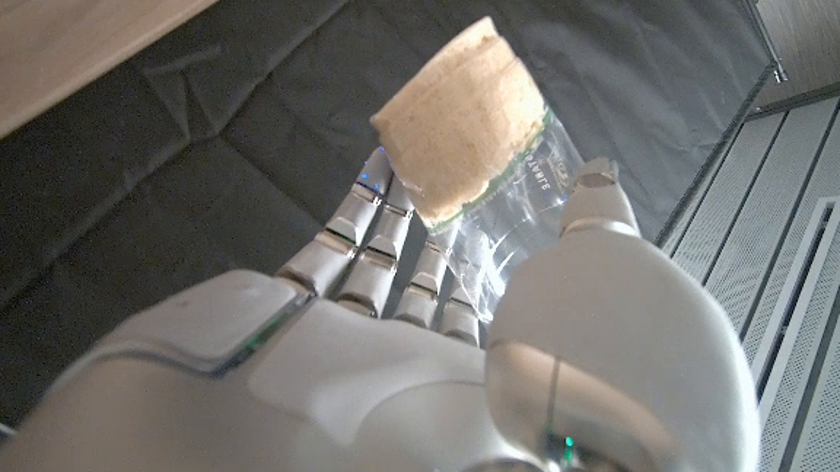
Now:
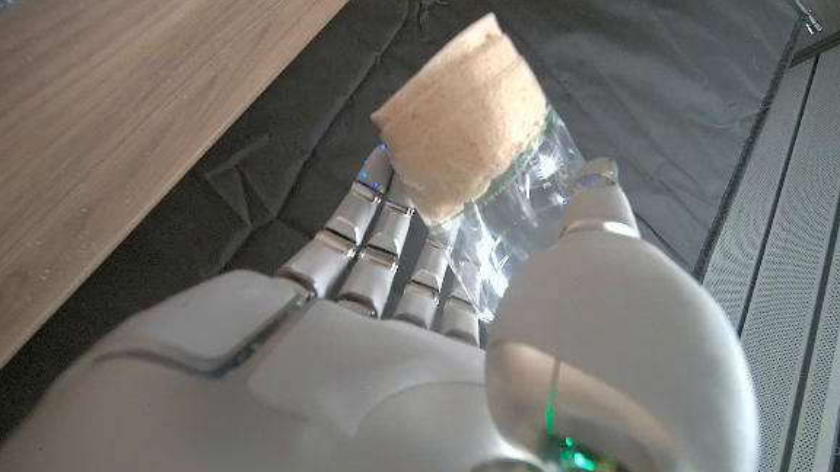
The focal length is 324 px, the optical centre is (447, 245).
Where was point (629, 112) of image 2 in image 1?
[597, 114]
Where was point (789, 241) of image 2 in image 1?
[730, 274]
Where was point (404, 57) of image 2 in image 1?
[380, 3]
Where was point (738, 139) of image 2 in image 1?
[695, 164]
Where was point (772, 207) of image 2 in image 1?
[722, 242]
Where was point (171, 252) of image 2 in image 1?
[94, 144]
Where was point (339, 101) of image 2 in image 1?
[304, 30]
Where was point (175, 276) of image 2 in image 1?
[96, 169]
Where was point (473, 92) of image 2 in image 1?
moved
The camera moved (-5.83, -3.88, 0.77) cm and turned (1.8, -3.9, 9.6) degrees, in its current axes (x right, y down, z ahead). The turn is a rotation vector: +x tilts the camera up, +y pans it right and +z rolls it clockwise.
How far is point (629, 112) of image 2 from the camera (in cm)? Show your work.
In image 1: (597, 114)
Lens distortion: small, but non-square pixels can throw off triangulation
Depth ≈ 68.9 cm
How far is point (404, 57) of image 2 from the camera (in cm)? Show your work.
In image 1: (380, 3)
Lens distortion: small, but non-square pixels can throw off triangulation
Depth ≈ 52.9 cm
